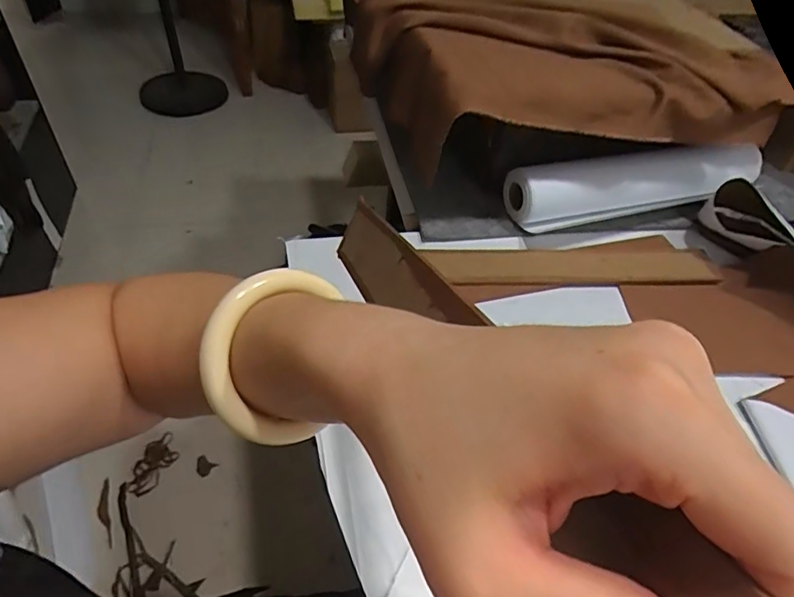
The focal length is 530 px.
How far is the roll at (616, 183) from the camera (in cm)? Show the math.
Edges: (503, 202), (762, 169)
Real span ~ 33.6 cm
Span in pixels = sqrt((762 - 503)**2 + (202 - 169)**2) = 261 px
Depth = focal length * real span / span in pixels = 530 * 33.6 / 261 = 68.2 cm
